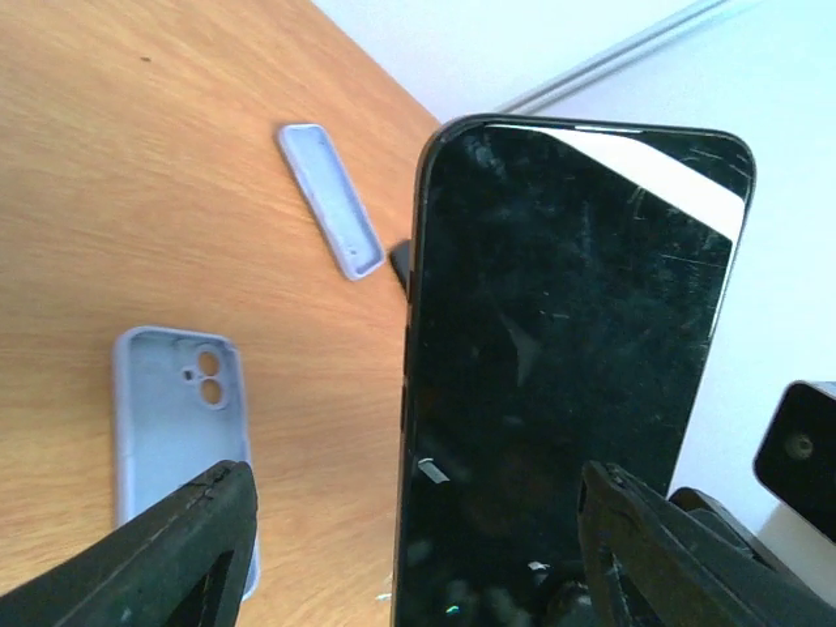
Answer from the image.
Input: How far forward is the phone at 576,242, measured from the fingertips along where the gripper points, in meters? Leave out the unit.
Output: 0.03
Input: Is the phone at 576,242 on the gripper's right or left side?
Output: right
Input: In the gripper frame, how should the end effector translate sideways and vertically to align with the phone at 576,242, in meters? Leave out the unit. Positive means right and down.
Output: 0.03, -0.04
